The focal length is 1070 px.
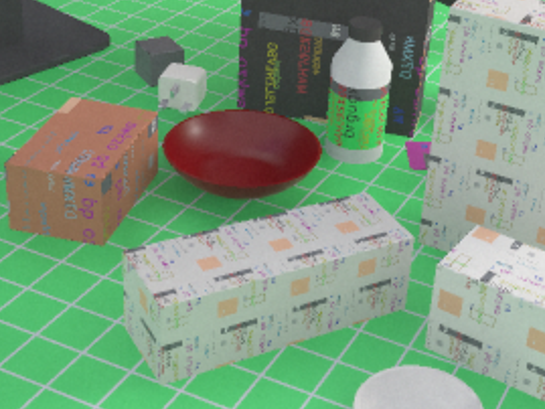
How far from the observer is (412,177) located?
98.7 cm

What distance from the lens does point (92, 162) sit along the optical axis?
86.3 centimetres

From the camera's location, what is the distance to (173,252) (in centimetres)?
75.6

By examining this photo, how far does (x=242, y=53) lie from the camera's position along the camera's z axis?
105.3cm

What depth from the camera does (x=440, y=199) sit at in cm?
86.4

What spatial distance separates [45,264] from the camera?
85.3cm

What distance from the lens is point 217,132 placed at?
1.004 m

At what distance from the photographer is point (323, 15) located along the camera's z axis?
100.9 cm
